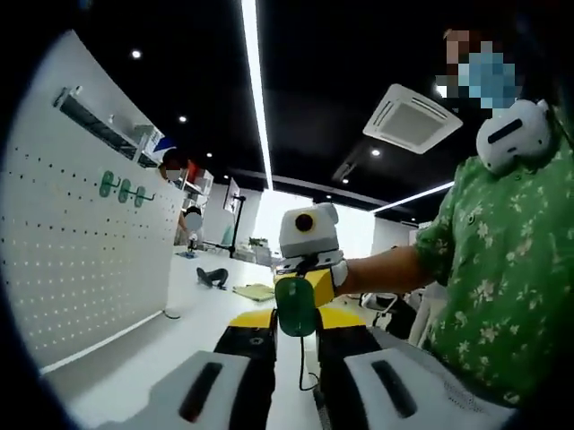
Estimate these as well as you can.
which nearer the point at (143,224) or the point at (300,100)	The point at (143,224)
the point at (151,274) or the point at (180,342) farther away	The point at (151,274)
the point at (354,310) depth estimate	3.29 m
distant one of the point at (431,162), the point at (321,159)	The point at (321,159)
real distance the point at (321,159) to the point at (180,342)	4.01 m
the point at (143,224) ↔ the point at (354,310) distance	3.79 m
